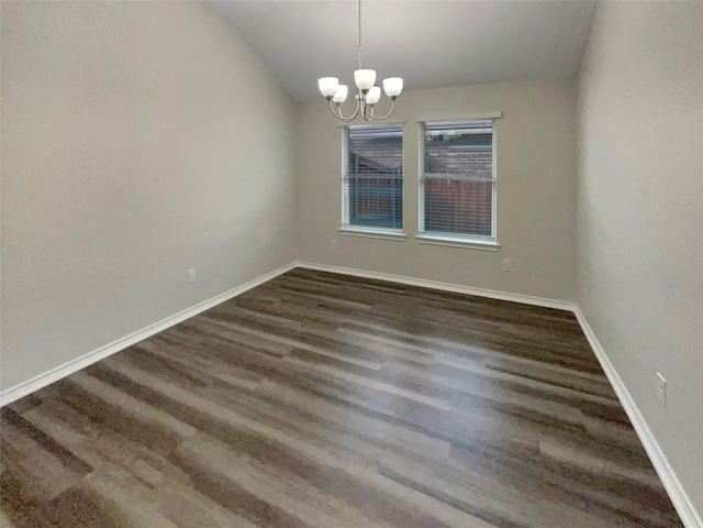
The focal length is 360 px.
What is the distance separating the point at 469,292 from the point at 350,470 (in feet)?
9.66

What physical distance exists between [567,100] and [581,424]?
9.81 feet

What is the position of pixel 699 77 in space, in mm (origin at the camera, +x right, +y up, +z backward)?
(1285, 688, -1321)

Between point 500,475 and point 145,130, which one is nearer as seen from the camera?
point 500,475

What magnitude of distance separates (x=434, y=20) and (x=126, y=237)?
10.4 feet

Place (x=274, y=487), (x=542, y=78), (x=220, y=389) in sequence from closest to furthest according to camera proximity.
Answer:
(x=274, y=487), (x=220, y=389), (x=542, y=78)

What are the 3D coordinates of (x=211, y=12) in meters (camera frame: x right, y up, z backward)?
(-1.32, 2.37, -3.38)

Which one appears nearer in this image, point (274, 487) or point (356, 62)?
point (274, 487)

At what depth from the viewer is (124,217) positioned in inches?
110

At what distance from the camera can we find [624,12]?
81.8 inches

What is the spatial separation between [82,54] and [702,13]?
10.9ft

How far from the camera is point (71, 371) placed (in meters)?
2.52

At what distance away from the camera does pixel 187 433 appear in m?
1.93

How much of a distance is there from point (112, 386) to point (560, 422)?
2.77m

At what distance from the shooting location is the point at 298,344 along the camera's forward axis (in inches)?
116

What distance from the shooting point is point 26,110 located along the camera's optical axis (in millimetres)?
2145

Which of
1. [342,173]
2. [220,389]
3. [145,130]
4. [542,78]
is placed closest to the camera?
[220,389]

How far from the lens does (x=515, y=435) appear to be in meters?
1.91

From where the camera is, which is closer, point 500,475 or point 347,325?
point 500,475

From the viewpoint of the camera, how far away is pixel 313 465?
1.71m

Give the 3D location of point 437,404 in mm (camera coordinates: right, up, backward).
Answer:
(525, -854, -2178)

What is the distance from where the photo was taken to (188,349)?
2859mm

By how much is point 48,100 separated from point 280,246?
2912 mm
